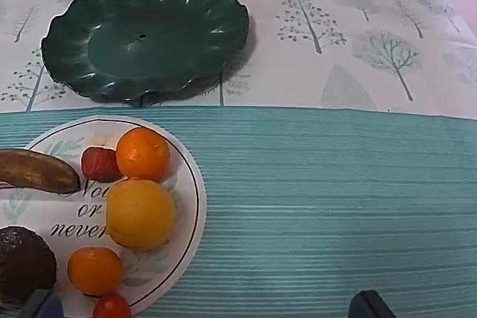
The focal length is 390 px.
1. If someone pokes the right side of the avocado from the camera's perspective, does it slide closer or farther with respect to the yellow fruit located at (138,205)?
farther
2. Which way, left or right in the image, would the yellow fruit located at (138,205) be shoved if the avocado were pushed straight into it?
right
